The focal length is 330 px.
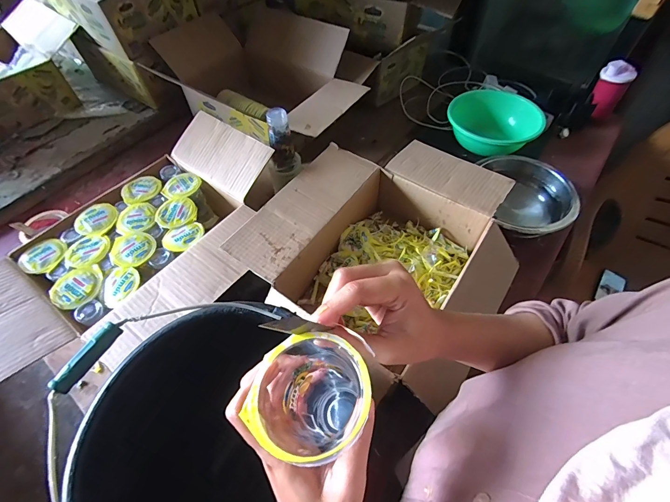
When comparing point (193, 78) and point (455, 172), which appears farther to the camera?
point (193, 78)

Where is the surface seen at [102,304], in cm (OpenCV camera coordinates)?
(-37.6, 8.6, 54.0)

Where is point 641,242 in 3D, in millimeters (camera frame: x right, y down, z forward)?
(1053, -28, 1149)

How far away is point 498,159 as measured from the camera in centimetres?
79.2

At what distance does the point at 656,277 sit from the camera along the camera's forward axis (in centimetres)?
113.9

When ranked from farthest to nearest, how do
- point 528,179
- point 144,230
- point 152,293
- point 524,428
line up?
point 528,179
point 144,230
point 152,293
point 524,428

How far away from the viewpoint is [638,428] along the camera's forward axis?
170mm

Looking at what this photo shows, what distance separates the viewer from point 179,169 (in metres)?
0.715

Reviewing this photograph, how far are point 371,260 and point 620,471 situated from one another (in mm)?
479

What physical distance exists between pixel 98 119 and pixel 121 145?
0.124m

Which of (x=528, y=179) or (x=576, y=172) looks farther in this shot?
(x=576, y=172)

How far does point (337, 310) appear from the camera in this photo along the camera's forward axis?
0.711 ft

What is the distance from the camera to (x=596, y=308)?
11.82 inches

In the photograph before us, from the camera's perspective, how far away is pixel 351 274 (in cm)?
23.1

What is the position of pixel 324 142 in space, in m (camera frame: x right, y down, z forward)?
(-0.029, -0.292, 0.901)

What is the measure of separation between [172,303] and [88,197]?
21.13 inches

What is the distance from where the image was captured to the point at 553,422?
219mm

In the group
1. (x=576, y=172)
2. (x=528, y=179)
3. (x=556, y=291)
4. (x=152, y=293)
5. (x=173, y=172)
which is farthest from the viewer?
(x=556, y=291)

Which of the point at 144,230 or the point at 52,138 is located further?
the point at 52,138

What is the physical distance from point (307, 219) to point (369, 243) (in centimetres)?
13.0

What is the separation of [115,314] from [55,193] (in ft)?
1.755

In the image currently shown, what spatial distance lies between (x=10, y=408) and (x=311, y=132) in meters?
1.514

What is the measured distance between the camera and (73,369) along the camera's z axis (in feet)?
1.106
